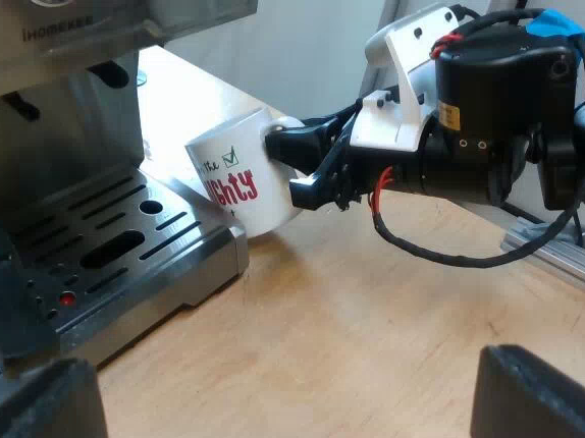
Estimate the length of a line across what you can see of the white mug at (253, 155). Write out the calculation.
Physical size ≈ 9.6 cm
Endpoints: (235, 118), (286, 221)
Apparent size = √((286 - 235)² + (221 - 118)²) = 115 px
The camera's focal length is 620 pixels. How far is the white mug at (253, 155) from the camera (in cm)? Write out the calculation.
Depth = focal length · physical size / apparent size = 620 · 9.6 / 115 = 51.8 cm
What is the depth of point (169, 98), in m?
0.738
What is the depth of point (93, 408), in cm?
11.3
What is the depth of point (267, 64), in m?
1.601
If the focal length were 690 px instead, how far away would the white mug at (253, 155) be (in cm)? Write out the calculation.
Depth = focal length · physical size / apparent size = 690 · 9.6 / 115 = 57.6 cm
